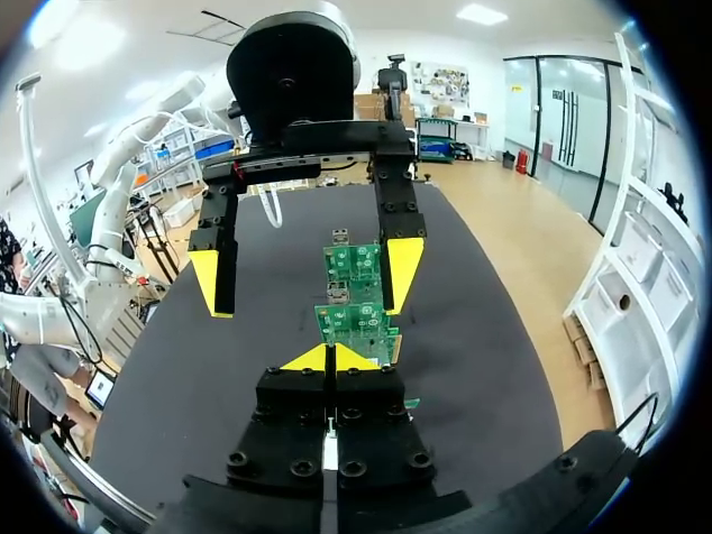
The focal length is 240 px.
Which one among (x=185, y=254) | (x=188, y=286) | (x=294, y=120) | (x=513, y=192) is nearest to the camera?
(x=294, y=120)

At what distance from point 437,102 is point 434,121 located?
1.540 feet

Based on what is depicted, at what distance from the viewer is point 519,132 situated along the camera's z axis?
309.0 centimetres

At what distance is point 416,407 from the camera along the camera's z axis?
0.23 meters

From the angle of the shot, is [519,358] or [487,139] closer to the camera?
[519,358]

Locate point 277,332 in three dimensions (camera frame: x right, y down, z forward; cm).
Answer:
(-11.4, 9.8, 32.8)

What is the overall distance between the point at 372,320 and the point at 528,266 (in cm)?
181.4

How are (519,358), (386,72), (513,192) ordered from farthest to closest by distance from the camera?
(513,192)
(386,72)
(519,358)

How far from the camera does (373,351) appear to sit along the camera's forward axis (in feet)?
0.70

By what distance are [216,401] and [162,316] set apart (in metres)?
0.24

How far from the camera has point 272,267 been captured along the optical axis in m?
0.45

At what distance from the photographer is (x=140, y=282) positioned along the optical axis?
19.03 inches

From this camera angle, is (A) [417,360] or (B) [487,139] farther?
(B) [487,139]

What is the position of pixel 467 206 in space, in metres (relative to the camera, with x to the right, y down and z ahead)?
(1.141, -0.597, 2.164)

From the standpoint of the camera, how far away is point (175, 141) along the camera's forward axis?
334.1cm

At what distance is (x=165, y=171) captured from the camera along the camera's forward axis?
2.22 meters

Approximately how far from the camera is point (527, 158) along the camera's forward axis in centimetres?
303.1

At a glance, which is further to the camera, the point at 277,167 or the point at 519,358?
the point at 519,358

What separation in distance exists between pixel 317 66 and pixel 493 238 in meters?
2.04

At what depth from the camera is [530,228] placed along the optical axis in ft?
6.03

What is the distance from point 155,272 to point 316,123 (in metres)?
2.52

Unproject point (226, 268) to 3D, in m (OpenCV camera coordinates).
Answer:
(-0.071, 0.001, 0.117)

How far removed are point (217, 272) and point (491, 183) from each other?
3403 millimetres
